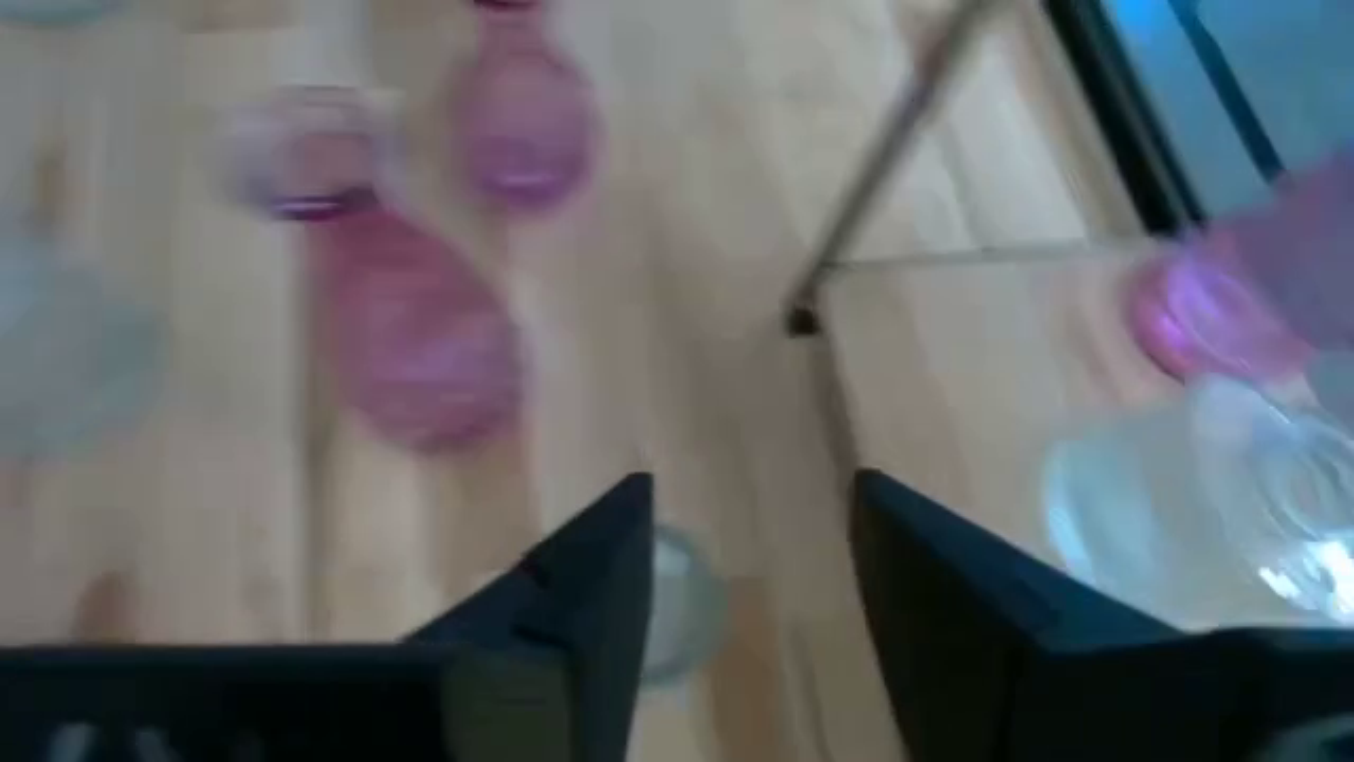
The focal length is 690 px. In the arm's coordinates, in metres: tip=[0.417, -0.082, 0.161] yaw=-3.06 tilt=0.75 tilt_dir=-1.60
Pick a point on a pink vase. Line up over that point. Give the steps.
Pink vase: pixel (411, 316)
Where the gripper would land: (673, 593)
Gap right in the picture ≈ -0.112 m
Gap up in the picture ≈ 0.108 m
Picture right, in the arm's axes = (cos(yaw), sin(yaw)) = (cos(-3.06), sin(-3.06)) = (-0.997, -0.082)
Picture up, in the arm's axes = (-sin(yaw), cos(yaw)) = (0.082, -0.997)
Move = gap right × picture right + gap up × picture up = -0.112 × (-0.997, -0.082) + 0.108 × (0.082, -0.997) = (0.121, -0.098) m
New position = tip + move = (0.417, -0.082) + (0.121, -0.098) = (0.538, -0.180) m
Distance to move = √(0.121² + (-0.098)²) = 0.156 m
Lined up already (within 0.02 m)? 0.156 ≥ 0.02, so no
